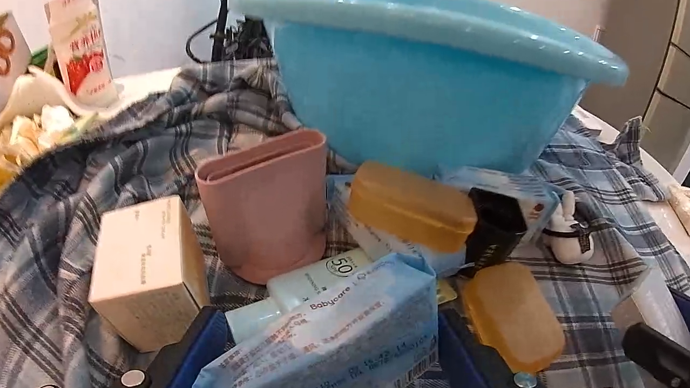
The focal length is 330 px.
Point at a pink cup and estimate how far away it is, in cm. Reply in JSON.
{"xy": [269, 202], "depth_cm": 14.6}
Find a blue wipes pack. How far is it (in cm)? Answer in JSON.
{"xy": [322, 349], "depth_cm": 8.1}
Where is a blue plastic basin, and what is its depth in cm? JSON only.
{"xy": [425, 78], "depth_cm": 13.8}
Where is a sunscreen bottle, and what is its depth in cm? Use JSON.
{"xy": [307, 283], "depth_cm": 14.6}
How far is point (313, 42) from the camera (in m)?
0.153
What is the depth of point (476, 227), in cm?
14.6
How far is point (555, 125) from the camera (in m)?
0.166
